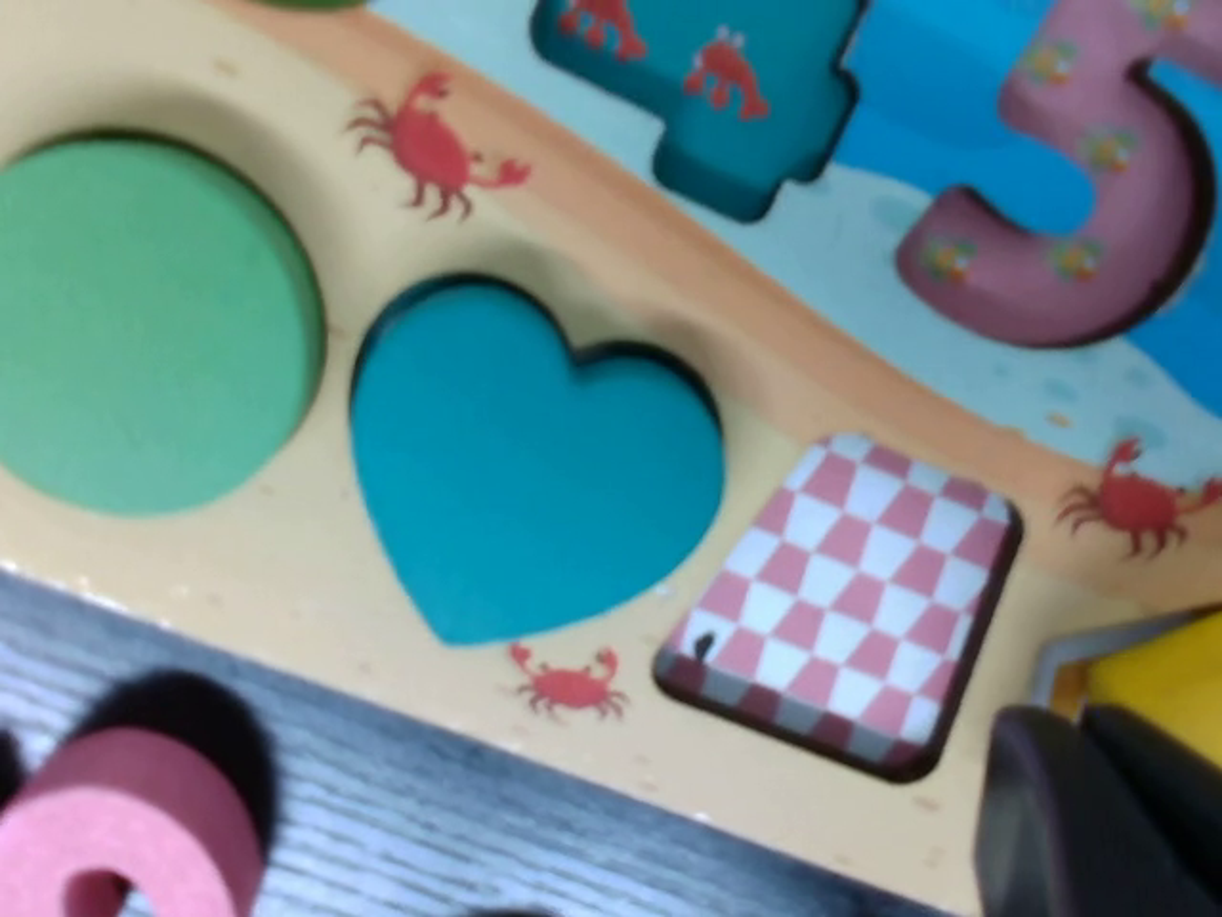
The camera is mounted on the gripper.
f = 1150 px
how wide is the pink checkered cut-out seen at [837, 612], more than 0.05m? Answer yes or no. no
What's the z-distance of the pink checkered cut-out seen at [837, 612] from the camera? That's 0.127m.
